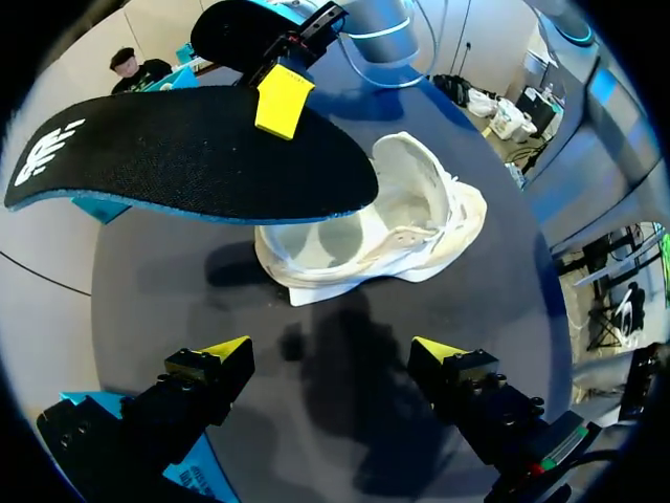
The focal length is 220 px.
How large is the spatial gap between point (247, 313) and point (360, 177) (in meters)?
0.22

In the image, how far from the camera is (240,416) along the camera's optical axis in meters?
0.21

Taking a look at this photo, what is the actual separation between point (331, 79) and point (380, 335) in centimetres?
58.8

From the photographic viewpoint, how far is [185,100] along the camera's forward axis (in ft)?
0.21

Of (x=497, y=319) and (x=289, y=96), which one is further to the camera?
(x=497, y=319)

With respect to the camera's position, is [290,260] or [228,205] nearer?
[228,205]

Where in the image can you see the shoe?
(398, 224)

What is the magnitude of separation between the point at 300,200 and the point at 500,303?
1.025 ft

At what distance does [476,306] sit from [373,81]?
554 millimetres

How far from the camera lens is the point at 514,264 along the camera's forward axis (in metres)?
0.26

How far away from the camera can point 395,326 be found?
0.25 meters

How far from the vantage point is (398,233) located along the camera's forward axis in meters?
0.17

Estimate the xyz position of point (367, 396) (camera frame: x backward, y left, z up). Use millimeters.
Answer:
(-222, -41, -165)

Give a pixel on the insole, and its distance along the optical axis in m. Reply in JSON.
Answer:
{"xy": [190, 157], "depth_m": 0.062}

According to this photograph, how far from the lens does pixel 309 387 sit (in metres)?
0.23

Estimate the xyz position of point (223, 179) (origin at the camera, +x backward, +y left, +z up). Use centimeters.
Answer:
(-6.8, 3.9, 2.7)

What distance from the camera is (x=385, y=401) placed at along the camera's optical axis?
0.22 m

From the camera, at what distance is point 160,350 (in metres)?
0.24

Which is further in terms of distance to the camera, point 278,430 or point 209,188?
point 278,430
